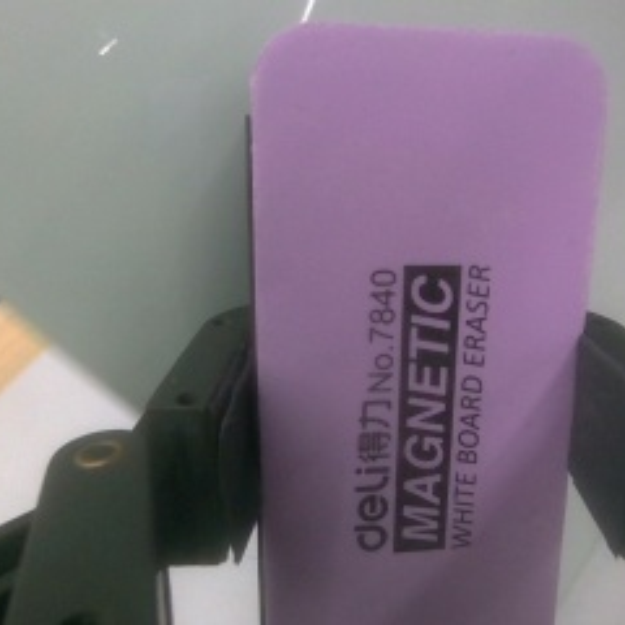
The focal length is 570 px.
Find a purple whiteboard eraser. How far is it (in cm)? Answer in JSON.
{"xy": [430, 128], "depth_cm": 7.5}
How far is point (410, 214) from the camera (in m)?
0.08
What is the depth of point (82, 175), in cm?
8.9
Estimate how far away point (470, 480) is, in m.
0.08
